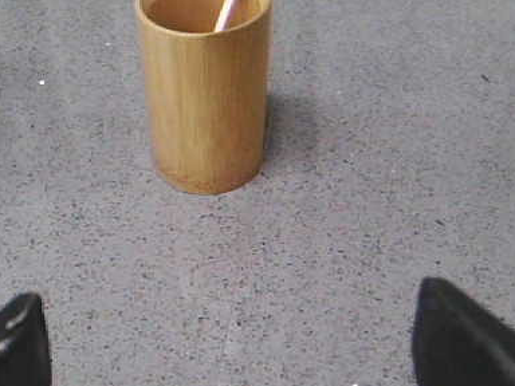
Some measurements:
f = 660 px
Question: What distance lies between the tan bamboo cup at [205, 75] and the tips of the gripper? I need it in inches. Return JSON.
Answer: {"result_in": 10.6}

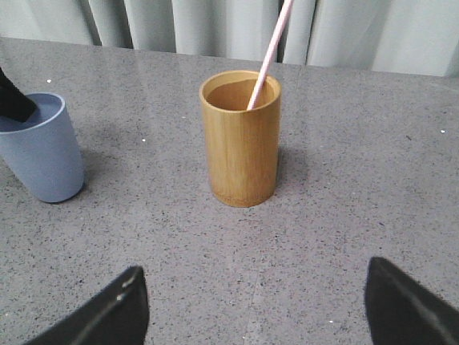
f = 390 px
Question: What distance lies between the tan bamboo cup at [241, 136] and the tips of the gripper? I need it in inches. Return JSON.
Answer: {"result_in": 10.6}

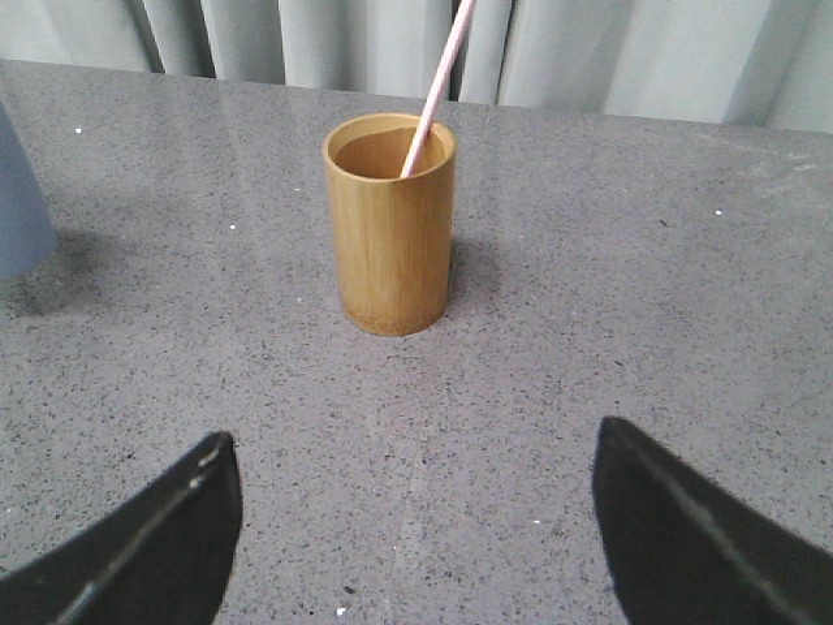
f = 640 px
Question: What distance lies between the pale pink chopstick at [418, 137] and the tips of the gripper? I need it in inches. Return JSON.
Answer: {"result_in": 12.4}

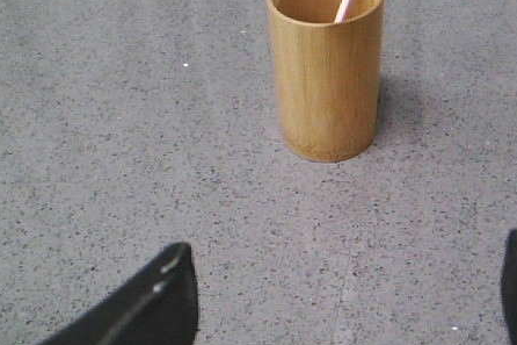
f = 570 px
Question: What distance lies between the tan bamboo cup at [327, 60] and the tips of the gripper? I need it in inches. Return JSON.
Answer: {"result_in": 10.7}

